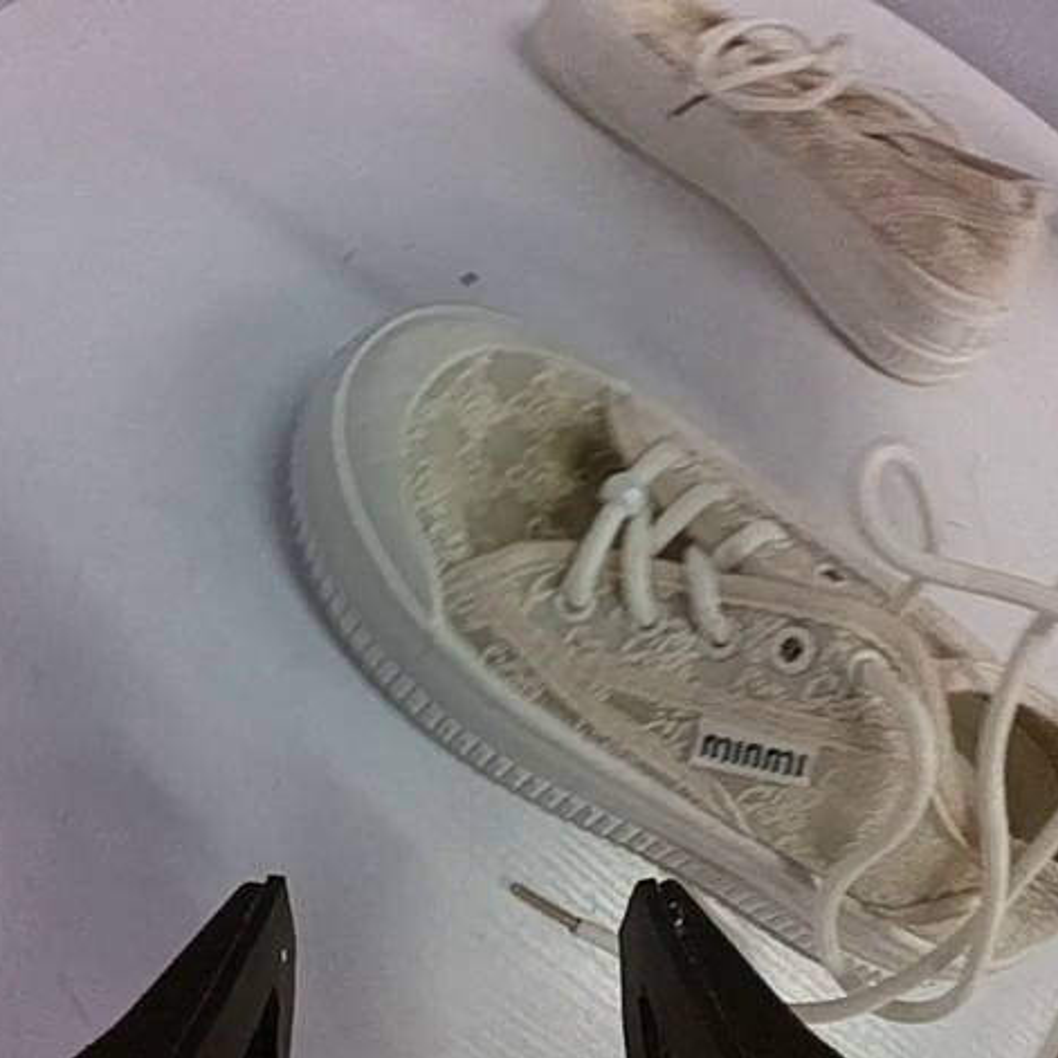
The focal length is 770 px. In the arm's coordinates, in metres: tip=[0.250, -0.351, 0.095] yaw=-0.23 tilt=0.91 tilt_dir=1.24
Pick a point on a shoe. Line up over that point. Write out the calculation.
Shoe: pixel (609, 618)
Spot straight below the gripper: (425, 896)
Offset right in the image: about 0.033 m
Offset up in the image: about 0.057 m
Image right, in the arm's axes = (cos(yaw), sin(yaw)) = (cos(-0.23), sin(-0.23)) = (0.974, -0.228)
Image up, in the arm's axes = (-sin(yaw), cos(yaw)) = (0.228, 0.974)
Move = offset right * image right + offset up * image up = 0.033 * (0.974, -0.228) + 0.057 * (0.228, 0.974) = (0.045, 0.048) m
New position = tip + move = (0.250, -0.351) + (0.045, 0.048) = (0.295, -0.303) m
Length of the move = sqrt(0.045^2 + 0.048^2) = 0.066 m
Already lined up (within 0.02 m)? 0.066 >= 0.02, so no
